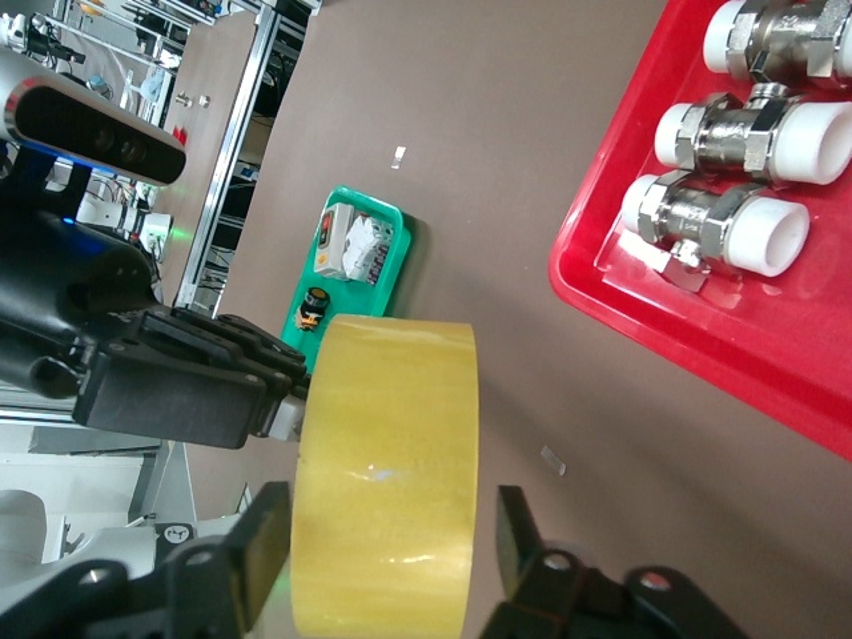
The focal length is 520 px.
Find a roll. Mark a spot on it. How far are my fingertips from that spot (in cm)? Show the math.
Where the fingertips would meet: at (395, 509), depth ≈ 16.4 cm
Roll: at (386, 439), depth ≈ 14.6 cm
Forward = object depth − fingertip depth = 14.6 − 16.4 = -1.8 cm
Right of the fingertips ≈ -0.1 cm
Down from the fingertips ≈ -2.6 cm
Straight-line distance = √(forward² + right² + down²) = √((-1.8)² + (-0.1)² + (-2.6)²) = 3.2 cm
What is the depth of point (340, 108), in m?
0.945
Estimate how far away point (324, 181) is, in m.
0.940
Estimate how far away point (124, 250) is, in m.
0.231
